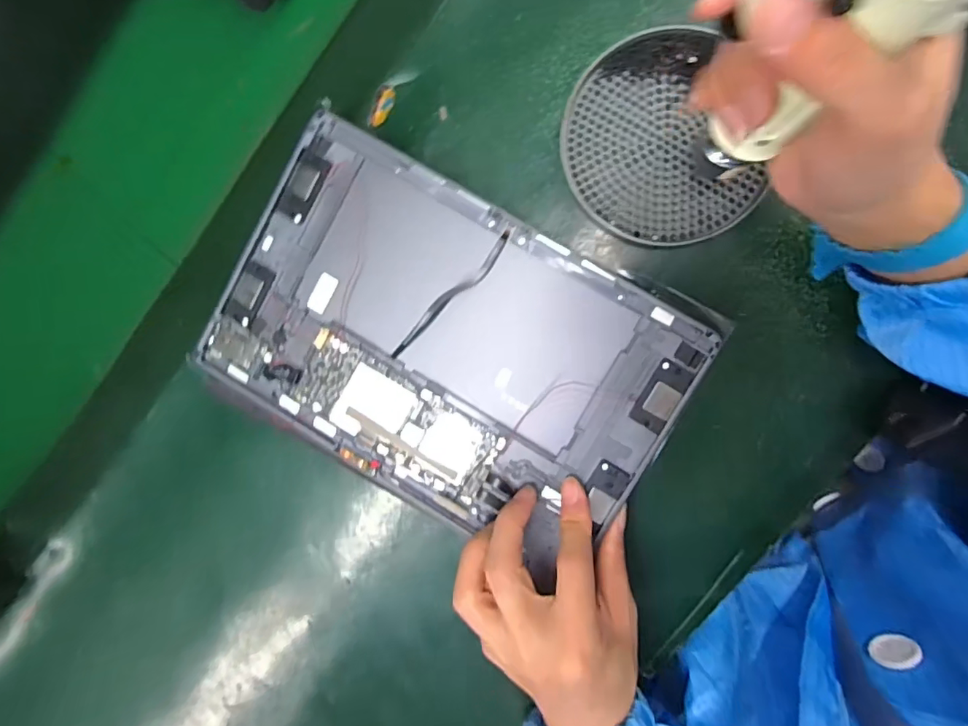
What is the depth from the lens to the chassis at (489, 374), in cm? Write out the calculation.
Edge pixels: (249, 242), (648, 465)
True size parallel to the image plane ≈ 25.6 cm
Apparent size = sqrt((648 - 249)^2 + (465 - 242)^2) = 457 px
Focal length ≈ 520 px
Depth = focal length * true size / apparent size = 520 * 25.6 / 457 = 29.1 cm
